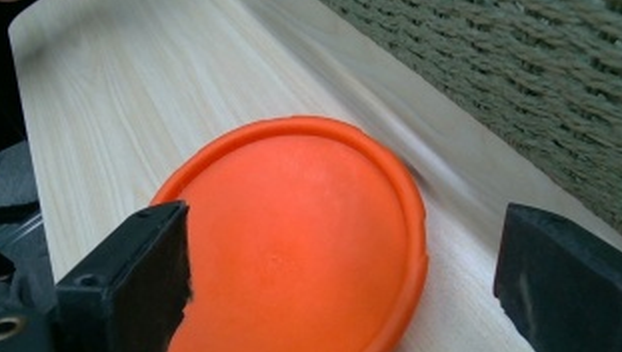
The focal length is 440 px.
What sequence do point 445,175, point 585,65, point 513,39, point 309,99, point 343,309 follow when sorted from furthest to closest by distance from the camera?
point 309,99
point 445,175
point 343,309
point 513,39
point 585,65

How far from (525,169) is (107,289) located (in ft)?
0.622

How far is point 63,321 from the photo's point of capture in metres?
0.063

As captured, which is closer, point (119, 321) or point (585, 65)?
point (119, 321)

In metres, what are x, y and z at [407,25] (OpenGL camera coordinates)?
(0.049, 0.077, -0.228)

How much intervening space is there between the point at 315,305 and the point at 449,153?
0.325ft

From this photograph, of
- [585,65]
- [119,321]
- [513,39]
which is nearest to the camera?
[119,321]

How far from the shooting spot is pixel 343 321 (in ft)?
0.602

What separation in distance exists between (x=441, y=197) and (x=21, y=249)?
57.21 inches

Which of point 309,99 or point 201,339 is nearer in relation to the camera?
point 201,339

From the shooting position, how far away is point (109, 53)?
0.383 metres

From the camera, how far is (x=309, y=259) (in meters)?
0.205

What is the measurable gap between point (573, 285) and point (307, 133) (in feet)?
0.545

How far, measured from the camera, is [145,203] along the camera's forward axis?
0.889 feet

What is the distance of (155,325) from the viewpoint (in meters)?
0.078

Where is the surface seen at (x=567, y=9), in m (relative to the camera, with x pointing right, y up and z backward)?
(0.078, 0.051, -0.135)

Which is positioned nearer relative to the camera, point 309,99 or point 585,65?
point 585,65

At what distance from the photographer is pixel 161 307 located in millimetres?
80

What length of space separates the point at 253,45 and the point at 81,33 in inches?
8.47

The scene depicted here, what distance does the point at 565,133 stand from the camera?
16.6 cm

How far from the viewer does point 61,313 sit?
62mm

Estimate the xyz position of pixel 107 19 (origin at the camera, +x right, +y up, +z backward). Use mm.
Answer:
(-197, 151, -418)

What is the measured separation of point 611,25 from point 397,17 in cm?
12.2
